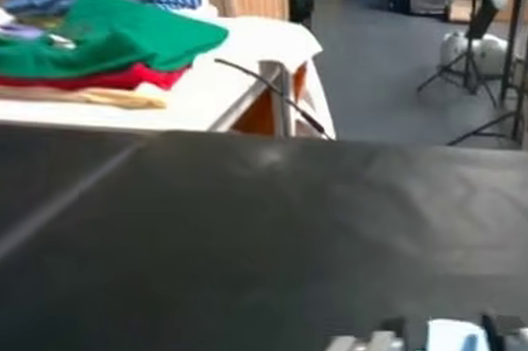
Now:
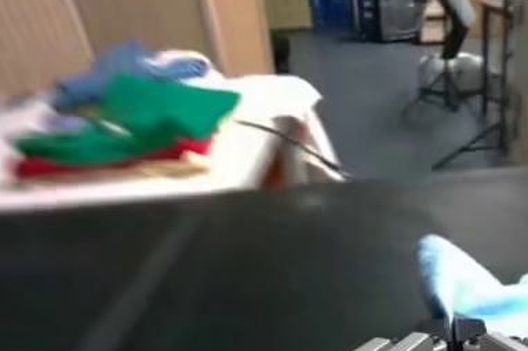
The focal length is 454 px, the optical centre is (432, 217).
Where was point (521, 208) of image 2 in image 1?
[519, 198]
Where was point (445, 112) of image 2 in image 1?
[463, 93]
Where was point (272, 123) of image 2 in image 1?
[257, 67]
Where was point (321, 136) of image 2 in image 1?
[320, 97]
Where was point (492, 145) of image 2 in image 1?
[505, 133]
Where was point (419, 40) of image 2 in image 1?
[448, 17]
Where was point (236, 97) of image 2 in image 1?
[221, 32]
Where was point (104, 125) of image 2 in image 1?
[51, 37]
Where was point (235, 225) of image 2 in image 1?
[171, 170]
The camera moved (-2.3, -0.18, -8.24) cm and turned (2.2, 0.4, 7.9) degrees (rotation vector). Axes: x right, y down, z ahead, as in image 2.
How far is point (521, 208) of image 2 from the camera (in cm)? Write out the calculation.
Same point in image 1: (519, 198)
Lens distortion: small
Without the rotation = (519, 198) rotated by (-2.2, -0.4, -7.9) degrees = (513, 204)
Disparity in x = 513 - 521 = -8 px, too small to triangulate
Estimated depth ~ 45.9 cm
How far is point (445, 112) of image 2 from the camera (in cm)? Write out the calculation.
Same point in image 1: (463, 93)
Lens distortion: small
Without the rotation = (463, 93) rotated by (-2.2, -0.4, -7.9) degrees = (444, 109)
Disparity in y = 109 - 112 = -3 px, too small to triangulate
Estimated depth ~ 339.9 cm
